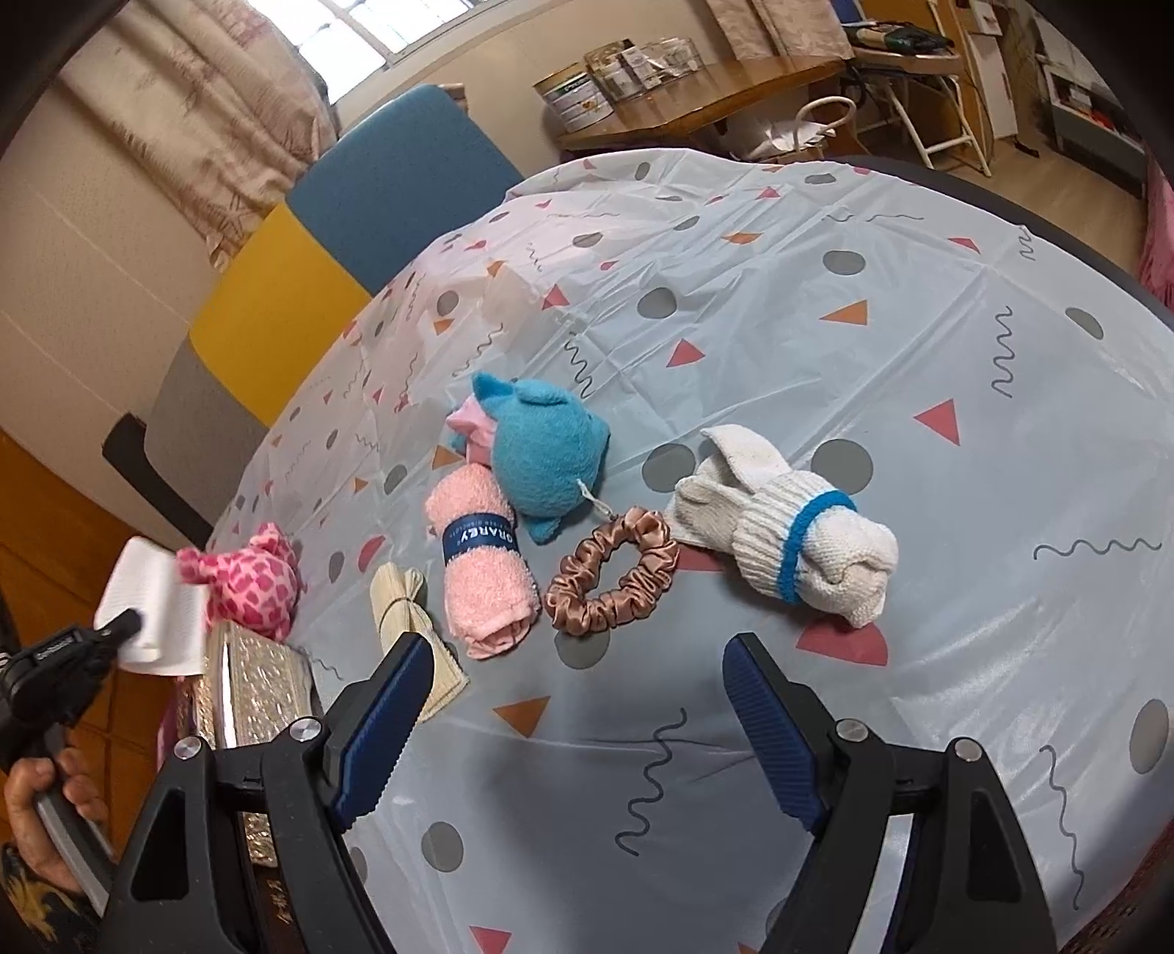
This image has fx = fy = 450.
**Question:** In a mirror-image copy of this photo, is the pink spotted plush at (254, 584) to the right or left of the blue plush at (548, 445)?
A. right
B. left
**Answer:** A

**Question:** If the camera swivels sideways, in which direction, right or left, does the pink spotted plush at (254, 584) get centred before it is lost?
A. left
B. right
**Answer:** A

